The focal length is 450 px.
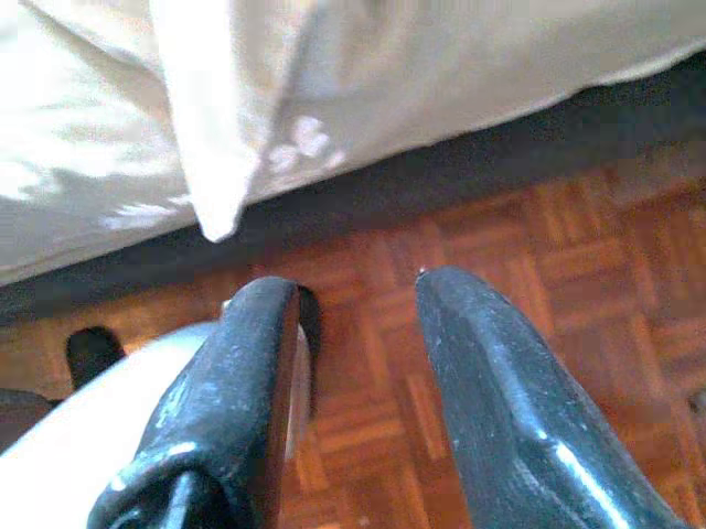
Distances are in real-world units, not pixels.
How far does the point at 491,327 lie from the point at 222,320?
1.76 inches

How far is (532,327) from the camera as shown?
0.228 ft

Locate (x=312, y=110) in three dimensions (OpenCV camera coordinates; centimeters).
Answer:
(-1.9, -7.3, 21.0)

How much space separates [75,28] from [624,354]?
2.542ft

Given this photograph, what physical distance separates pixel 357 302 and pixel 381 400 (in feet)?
0.51

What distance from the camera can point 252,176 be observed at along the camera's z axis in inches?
8.63

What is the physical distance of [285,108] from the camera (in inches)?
7.80

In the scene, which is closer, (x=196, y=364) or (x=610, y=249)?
(x=196, y=364)

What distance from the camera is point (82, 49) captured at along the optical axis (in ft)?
0.72

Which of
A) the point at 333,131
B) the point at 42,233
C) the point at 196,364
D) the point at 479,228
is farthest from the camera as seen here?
the point at 479,228

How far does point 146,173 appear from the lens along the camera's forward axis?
0.848 feet

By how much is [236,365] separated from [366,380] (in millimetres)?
635

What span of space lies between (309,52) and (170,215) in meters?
0.18

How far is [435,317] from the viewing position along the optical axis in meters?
0.08

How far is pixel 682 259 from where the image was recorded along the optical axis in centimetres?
66.1

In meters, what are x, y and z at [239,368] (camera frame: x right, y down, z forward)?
(-0.016, 0.015, 0.062)

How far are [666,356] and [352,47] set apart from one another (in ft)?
2.41

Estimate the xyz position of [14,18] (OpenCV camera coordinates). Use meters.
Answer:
(-0.160, -0.117, 0.209)

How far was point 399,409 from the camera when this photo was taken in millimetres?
675

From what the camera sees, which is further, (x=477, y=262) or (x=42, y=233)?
(x=477, y=262)

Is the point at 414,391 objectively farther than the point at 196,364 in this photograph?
Yes

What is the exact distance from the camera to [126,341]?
2.232 feet

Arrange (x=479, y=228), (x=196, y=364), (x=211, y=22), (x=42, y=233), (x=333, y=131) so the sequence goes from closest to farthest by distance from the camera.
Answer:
(x=196, y=364), (x=211, y=22), (x=333, y=131), (x=42, y=233), (x=479, y=228)
